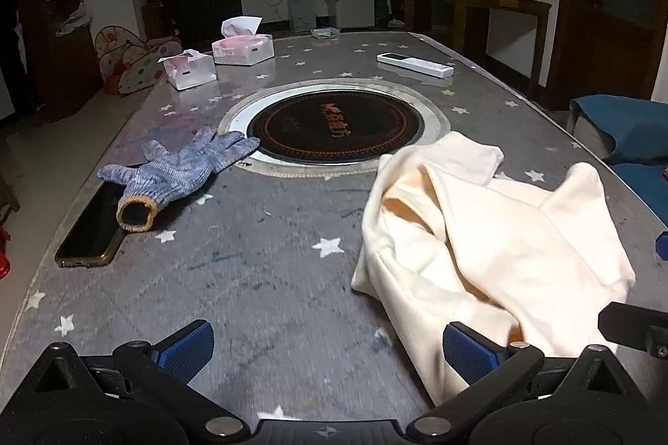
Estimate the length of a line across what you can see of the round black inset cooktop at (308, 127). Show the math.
Actual size ≈ 23.7 cm
Opposite edges: (247, 129), (422, 125)
Apparent size = √((422 - 247)² + (129 - 125)²) = 175 px
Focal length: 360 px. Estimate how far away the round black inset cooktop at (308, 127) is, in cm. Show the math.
Distance from the camera = focal length · actual size / apparent size = 360 · 23.7 / 175 = 48.8 cm
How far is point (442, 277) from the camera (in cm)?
21.7
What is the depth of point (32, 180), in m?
1.885
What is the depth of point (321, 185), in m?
0.352
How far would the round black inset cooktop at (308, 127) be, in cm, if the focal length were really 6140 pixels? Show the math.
Distance from the camera = focal length · actual size / apparent size = 6140 · 23.7 / 175 = 831.5 cm
